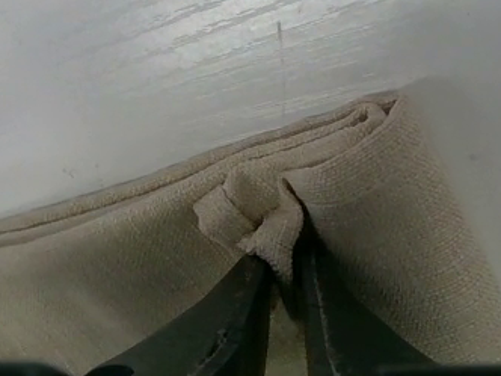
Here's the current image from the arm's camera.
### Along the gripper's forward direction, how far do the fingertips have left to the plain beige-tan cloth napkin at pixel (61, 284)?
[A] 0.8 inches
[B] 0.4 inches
B

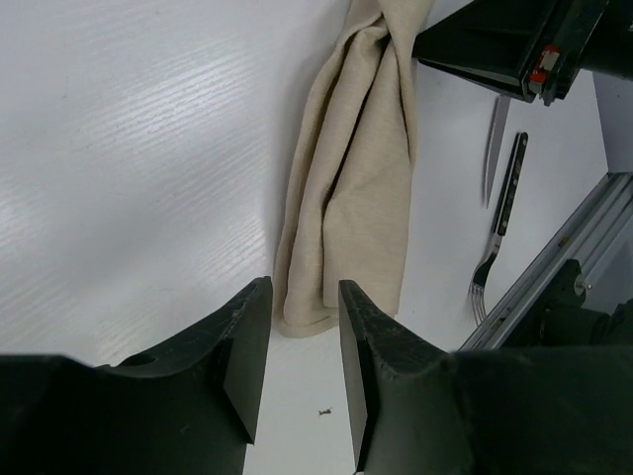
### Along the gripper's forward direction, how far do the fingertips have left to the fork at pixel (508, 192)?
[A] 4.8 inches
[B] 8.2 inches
B

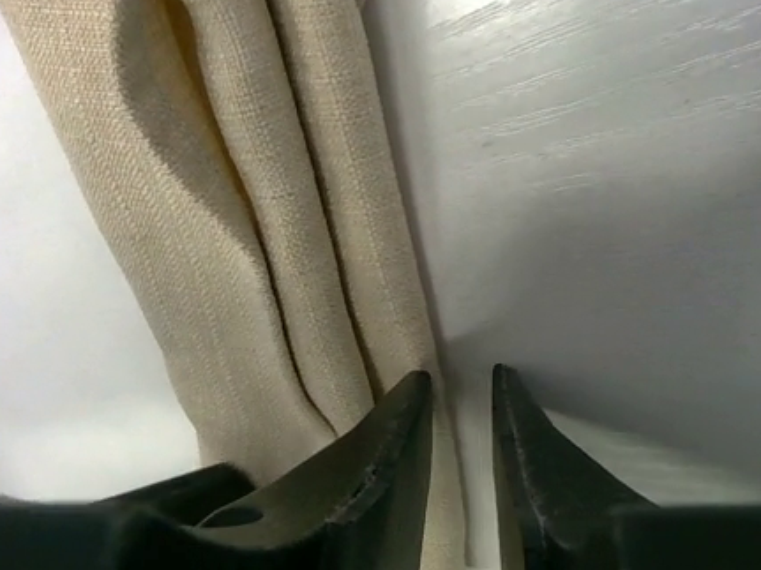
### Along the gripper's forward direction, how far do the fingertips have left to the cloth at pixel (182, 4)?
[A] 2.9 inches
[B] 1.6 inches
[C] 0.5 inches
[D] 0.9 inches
B

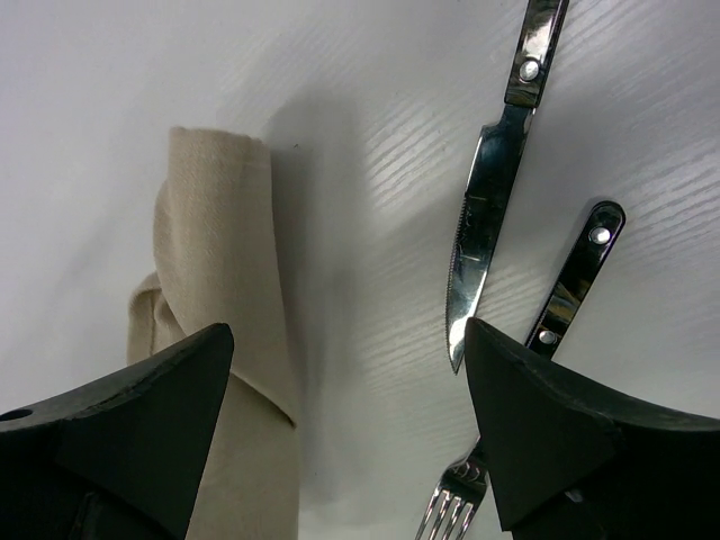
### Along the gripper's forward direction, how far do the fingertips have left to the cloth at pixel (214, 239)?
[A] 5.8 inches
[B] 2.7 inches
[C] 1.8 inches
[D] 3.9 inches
C

